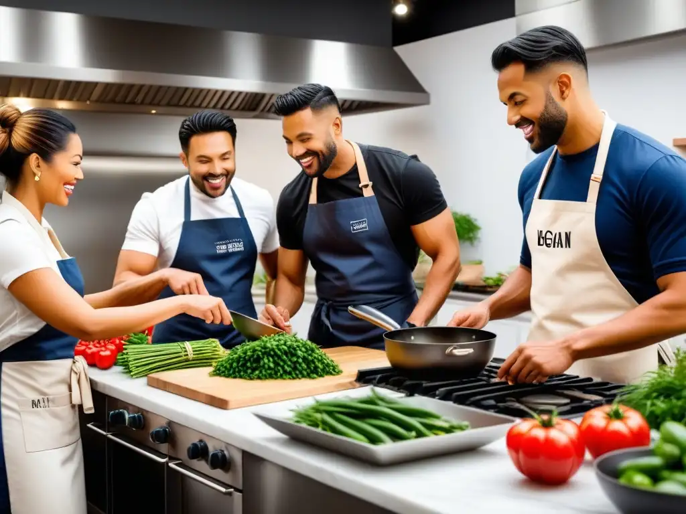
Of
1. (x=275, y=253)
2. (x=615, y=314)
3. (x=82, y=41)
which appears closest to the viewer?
(x=615, y=314)

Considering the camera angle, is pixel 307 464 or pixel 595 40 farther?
pixel 595 40

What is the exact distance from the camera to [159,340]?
3.06 meters

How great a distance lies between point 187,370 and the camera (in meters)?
2.38

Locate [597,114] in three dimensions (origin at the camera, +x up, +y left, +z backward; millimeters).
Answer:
(388, -693, -2193)

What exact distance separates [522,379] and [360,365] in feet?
2.25

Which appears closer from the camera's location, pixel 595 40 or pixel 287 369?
pixel 287 369

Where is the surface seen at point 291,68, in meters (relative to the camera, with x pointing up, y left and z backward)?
(1.07, 0.30, -4.58)

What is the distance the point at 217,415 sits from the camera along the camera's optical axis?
1.93 m

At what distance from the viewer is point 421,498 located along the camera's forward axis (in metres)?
1.33

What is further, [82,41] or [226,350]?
[82,41]

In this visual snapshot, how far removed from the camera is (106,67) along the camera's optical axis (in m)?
3.98

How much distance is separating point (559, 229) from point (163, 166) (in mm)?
3287

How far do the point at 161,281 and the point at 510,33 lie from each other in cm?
330

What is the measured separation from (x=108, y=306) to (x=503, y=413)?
4.47ft

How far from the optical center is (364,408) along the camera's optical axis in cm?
162

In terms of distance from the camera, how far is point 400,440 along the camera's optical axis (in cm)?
154

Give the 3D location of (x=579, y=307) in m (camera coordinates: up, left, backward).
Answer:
(-0.14, -0.64, -2.18)

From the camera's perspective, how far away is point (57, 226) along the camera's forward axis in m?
4.66

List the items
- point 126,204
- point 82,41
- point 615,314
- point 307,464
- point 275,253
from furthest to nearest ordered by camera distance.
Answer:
point 126,204, point 82,41, point 275,253, point 615,314, point 307,464

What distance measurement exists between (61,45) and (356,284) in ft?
6.70

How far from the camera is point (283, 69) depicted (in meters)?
4.55

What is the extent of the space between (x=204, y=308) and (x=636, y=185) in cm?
122
